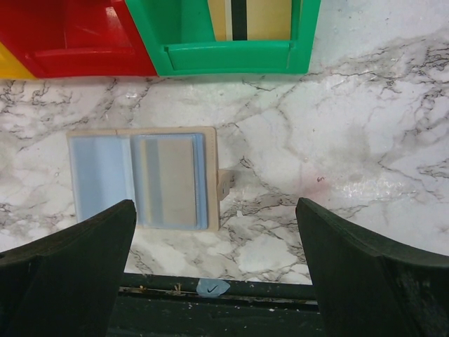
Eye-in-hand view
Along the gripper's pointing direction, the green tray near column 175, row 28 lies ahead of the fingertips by 16 centimetres.
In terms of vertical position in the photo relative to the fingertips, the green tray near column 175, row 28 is further up.
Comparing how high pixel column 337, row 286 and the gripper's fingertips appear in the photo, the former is lower.
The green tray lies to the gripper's left.
